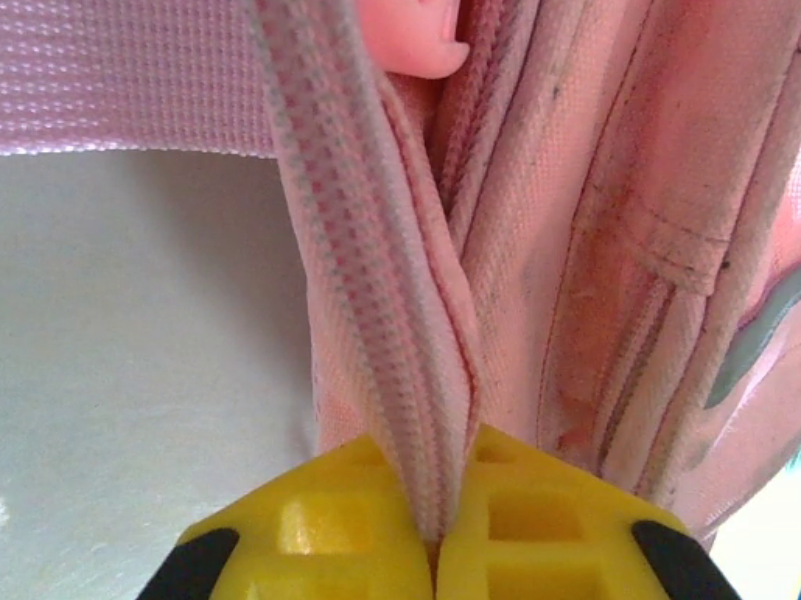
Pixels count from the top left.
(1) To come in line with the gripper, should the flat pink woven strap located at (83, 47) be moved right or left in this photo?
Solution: right
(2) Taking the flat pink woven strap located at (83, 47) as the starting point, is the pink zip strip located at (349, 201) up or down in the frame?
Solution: down
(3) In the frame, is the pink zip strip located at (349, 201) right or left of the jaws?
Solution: left
